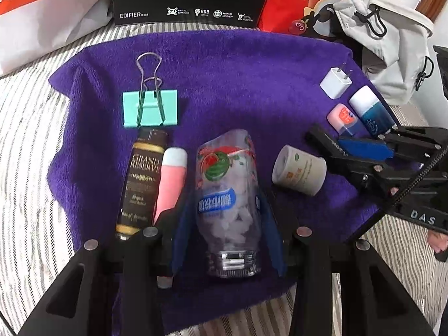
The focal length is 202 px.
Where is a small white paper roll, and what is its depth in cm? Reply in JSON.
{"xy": [299, 170], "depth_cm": 12.5}
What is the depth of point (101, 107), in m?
0.13
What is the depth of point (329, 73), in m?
0.21
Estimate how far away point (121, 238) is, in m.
0.09
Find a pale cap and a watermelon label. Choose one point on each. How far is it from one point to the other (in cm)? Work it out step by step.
Pale cap: at (175, 157), depth ~ 12.6 cm
Watermelon label: at (226, 193), depth ~ 9.9 cm
Offset across the image ~ 3.7 cm
Depth offset = 12.6 - 9.9 = 2.7 cm
Total distance = sqrt(offset across the image**2 + depth offset**2) = sqrt(3.7**2 + 2.7**2) = 4.6 cm
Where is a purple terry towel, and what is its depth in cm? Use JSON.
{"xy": [230, 78], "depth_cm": 19.1}
